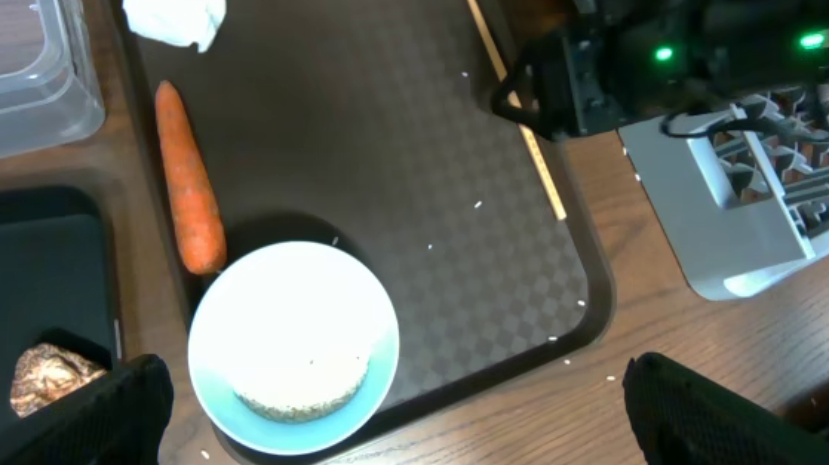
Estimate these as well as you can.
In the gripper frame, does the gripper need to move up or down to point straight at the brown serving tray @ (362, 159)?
Down.
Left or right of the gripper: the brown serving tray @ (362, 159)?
Left.
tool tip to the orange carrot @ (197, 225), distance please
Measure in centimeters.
24cm.
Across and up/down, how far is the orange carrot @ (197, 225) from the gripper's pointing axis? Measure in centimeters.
13cm left, 7cm down.
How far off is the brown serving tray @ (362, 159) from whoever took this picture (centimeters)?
36cm.
